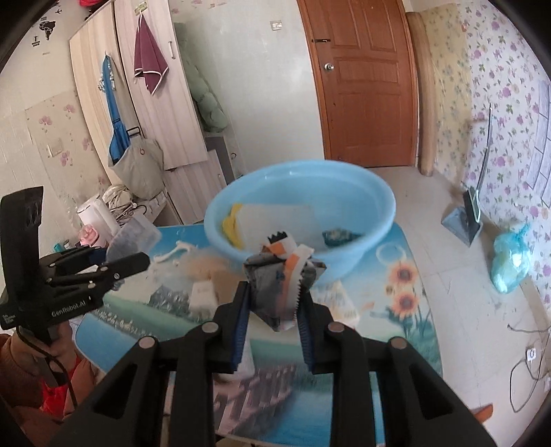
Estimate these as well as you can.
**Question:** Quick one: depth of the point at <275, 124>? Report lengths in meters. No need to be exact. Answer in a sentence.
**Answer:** It's about 1.4 m away.

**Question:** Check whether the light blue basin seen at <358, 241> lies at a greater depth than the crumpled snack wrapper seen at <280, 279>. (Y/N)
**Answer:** Y

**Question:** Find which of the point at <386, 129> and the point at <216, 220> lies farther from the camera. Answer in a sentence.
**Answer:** The point at <386, 129> is further away.

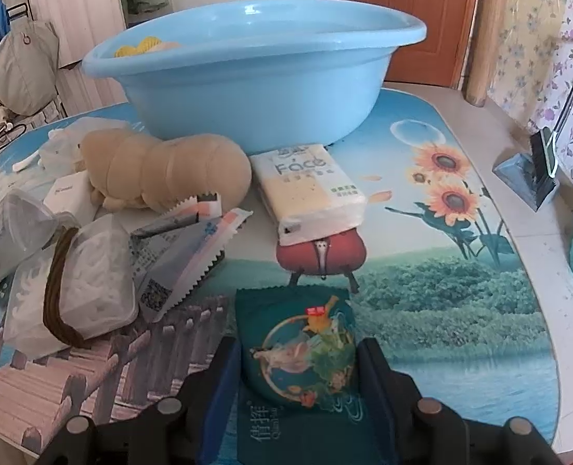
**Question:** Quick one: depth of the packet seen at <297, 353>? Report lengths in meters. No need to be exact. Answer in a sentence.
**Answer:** It's about 0.1 m away.

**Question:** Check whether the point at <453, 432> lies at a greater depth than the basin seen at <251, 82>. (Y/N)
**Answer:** N

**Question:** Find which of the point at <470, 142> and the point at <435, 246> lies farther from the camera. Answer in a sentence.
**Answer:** The point at <470, 142> is further away.

